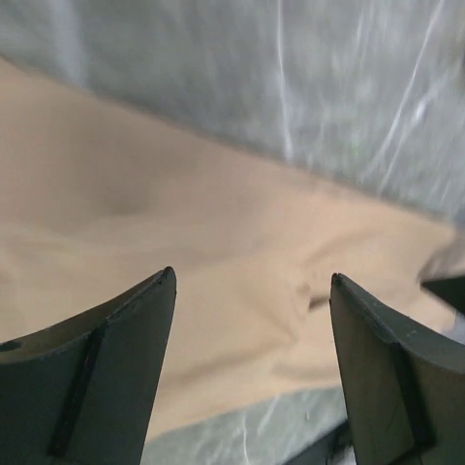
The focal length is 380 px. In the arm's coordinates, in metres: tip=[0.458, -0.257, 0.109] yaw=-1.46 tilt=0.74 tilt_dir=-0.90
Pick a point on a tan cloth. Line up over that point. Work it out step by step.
Tan cloth: pixel (86, 194)
Going straight down, the gripper lands at: (158, 203)
Offset right in the picture: about -0.036 m
Offset up in the picture: about 0.015 m
Picture right, in the arm's axes = (cos(yaw), sin(yaw)) = (cos(-1.46), sin(-1.46)) = (0.111, -0.994)
Picture up, in the arm's axes = (-sin(yaw), cos(yaw)) = (0.994, 0.111)
Move = offset right * picture right + offset up * picture up = -0.036 * (0.111, -0.994) + 0.015 * (0.994, 0.111) = (0.011, 0.037) m
New position = tip + move = (0.458, -0.257) + (0.011, 0.037) = (0.469, -0.220) m
Distance to move = sqrt(0.011^2 + 0.037^2) = 0.039 m
Lined up before moving (within 0.02 m)? 0.039 >= 0.02, so no
